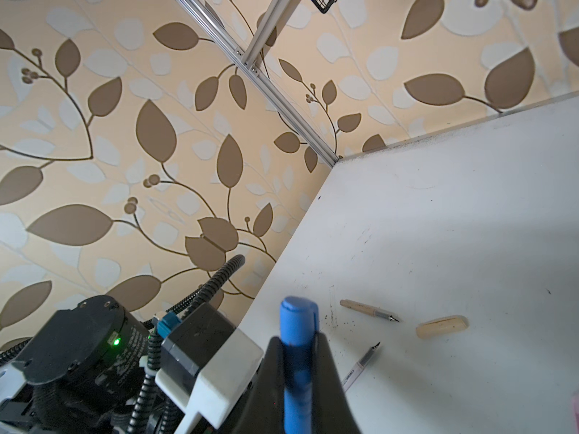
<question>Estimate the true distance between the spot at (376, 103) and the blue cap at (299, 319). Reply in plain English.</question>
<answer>distance from the spot at (376, 103) to the blue cap at (299, 319) is roughly 0.633 meters</answer>
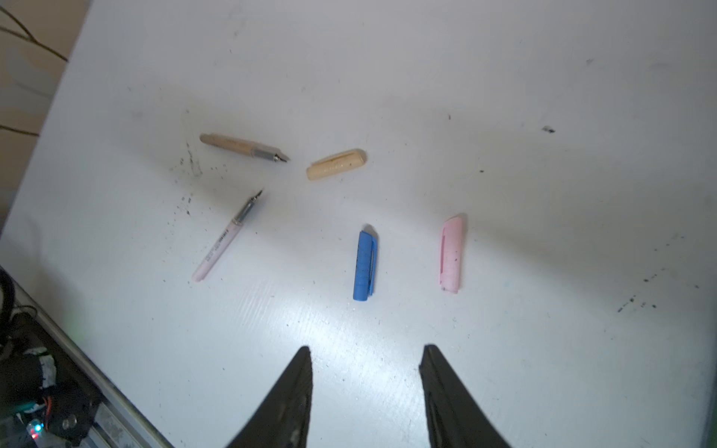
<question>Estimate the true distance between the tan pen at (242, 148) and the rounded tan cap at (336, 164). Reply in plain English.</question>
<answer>distance from the tan pen at (242, 148) to the rounded tan cap at (336, 164) is roughly 0.117 meters</answer>
